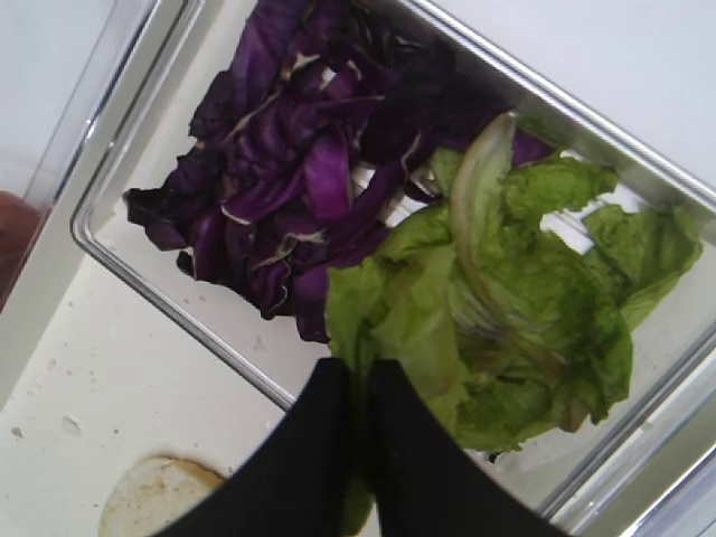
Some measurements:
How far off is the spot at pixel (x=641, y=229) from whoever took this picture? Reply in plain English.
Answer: Its depth is about 19.3 cm.
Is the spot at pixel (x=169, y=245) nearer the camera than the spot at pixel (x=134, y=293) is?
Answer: yes
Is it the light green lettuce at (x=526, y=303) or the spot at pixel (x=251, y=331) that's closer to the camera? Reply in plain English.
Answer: Should be the light green lettuce at (x=526, y=303).
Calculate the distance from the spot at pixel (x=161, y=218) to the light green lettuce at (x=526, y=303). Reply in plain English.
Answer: Roughly 14.2 cm.
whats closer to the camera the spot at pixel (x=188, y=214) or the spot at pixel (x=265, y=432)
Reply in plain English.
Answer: The spot at pixel (x=188, y=214) sits closer.
